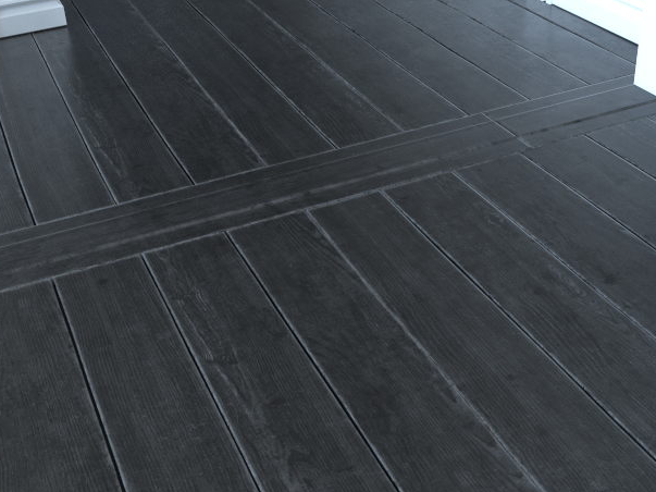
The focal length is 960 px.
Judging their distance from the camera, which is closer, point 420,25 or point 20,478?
point 20,478

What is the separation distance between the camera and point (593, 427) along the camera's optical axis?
4.68ft

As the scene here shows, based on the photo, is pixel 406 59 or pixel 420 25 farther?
pixel 420 25

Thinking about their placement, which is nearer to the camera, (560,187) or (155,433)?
(155,433)

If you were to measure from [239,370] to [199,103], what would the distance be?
3.42 ft

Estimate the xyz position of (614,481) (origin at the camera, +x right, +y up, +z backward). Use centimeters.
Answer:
(39, -32, -134)

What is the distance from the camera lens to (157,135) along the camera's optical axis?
7.47 ft

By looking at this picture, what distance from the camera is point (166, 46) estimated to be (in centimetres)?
277

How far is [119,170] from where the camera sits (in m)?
2.14

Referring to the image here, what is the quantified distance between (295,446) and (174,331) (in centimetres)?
35

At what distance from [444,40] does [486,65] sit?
0.68 feet

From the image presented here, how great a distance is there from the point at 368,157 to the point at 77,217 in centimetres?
64

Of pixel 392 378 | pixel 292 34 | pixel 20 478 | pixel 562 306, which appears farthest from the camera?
pixel 292 34

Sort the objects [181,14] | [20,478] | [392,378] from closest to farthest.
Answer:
[20,478] < [392,378] < [181,14]

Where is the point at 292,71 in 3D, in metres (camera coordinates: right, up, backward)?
(-0.10, 0.47, -2.56)

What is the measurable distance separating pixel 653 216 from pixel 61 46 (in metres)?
1.78

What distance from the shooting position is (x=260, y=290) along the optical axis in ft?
5.70

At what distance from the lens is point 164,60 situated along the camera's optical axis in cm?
267

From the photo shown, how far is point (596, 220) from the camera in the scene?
6.17ft

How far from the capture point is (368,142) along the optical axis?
219 cm

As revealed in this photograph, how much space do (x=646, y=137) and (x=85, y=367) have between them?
4.33 ft

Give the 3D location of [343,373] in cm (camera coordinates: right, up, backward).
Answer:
(2, -20, -154)

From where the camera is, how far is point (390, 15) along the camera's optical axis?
287 centimetres
